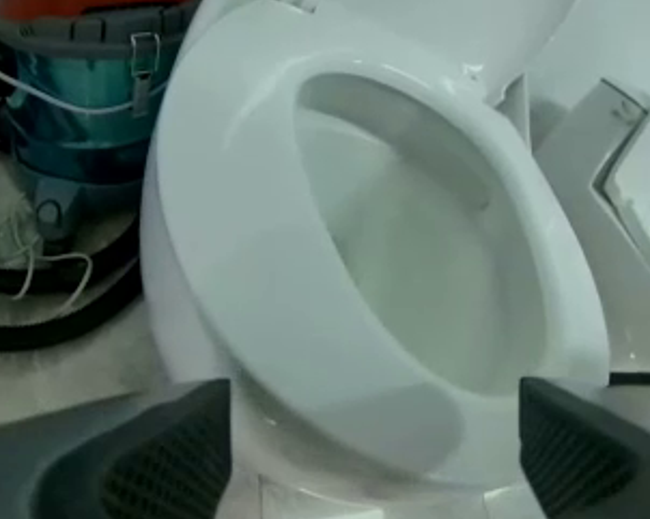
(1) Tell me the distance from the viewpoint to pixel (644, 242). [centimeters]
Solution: Roughly 48.0 centimeters.
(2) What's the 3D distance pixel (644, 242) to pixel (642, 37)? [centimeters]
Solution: Around 65.6 centimeters, point to point.
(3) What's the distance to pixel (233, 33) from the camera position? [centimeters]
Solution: It's roughly 21.0 centimeters from the lens.
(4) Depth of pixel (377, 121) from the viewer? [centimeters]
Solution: Around 36.6 centimeters.
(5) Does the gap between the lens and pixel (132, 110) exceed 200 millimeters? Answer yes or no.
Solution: Yes.
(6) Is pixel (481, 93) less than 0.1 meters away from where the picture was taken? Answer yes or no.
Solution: No.
